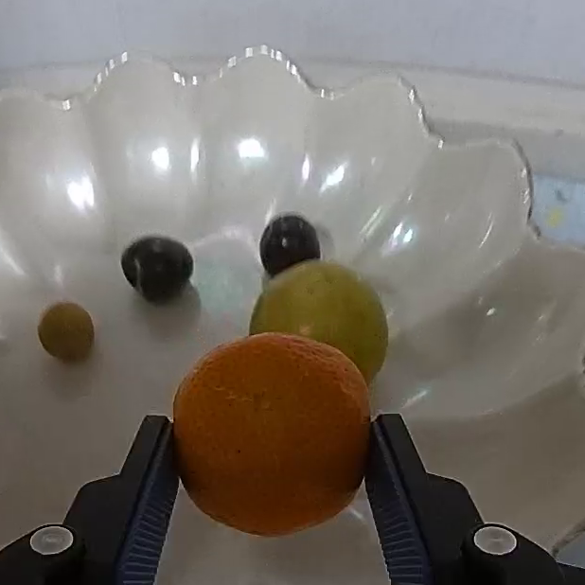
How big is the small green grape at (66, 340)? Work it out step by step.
Physical size ≈ 2.4 cm
Edge pixels: (66, 302), (66, 363)
Size in pixels = 363 - 302 = 61 px
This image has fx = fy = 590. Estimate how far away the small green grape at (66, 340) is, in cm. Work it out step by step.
Distance from the camera = focal length × physical size / size in pixels = 590 × 2.4 / 61 = 23.2 cm
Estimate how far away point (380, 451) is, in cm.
10.6
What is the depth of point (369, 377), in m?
0.191
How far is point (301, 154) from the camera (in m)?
0.257
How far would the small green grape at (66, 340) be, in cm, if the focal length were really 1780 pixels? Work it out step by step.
Distance from the camera = focal length × physical size / size in pixels = 1780 × 2.4 / 61 = 70.0 cm
